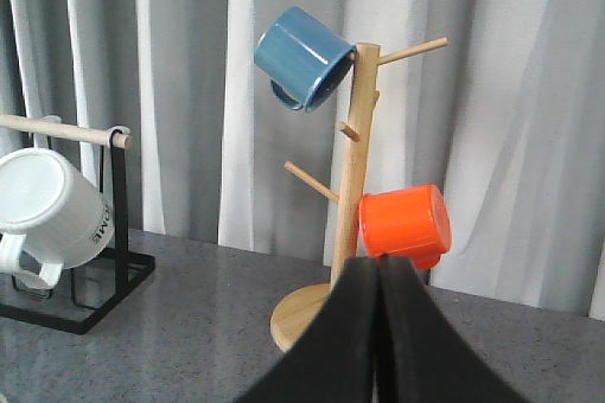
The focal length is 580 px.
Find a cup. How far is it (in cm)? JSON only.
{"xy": [56, 218], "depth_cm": 48.8}
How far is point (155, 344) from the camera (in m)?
0.55
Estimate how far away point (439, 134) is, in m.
0.67
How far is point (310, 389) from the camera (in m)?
0.07
